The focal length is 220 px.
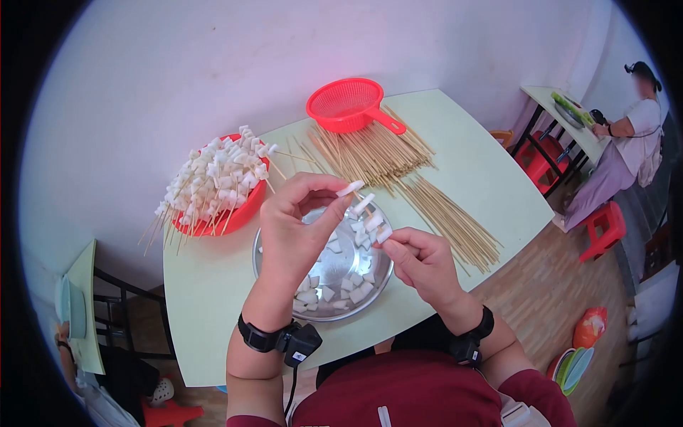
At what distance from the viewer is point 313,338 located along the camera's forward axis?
21.5 cm

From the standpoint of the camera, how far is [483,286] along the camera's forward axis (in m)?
0.981

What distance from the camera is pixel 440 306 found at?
22.9cm

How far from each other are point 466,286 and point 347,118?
42.5 cm

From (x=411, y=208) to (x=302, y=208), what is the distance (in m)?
0.268

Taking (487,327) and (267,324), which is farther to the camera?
(487,327)

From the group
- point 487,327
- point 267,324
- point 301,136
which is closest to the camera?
point 267,324

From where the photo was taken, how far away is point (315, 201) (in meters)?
0.238

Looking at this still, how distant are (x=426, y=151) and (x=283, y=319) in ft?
1.569

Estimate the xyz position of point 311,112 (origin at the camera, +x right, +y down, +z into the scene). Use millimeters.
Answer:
(-98, -229, 477)

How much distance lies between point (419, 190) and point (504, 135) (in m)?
0.894

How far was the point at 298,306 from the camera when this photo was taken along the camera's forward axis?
12.69 inches

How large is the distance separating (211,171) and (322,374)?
19.78 inches

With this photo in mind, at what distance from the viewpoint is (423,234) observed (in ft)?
0.755

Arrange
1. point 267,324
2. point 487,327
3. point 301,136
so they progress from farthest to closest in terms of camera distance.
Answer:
1. point 301,136
2. point 487,327
3. point 267,324

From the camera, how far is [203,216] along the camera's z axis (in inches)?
13.94

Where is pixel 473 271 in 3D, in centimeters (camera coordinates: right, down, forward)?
(23.2, 11.9, 36.3)

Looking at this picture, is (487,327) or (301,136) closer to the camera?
(487,327)

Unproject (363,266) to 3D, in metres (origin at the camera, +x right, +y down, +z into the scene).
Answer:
(0.019, 0.100, 0.378)

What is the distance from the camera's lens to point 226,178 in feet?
1.148

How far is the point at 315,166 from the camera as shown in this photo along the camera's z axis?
49.0 centimetres

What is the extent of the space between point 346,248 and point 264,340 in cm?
22.9
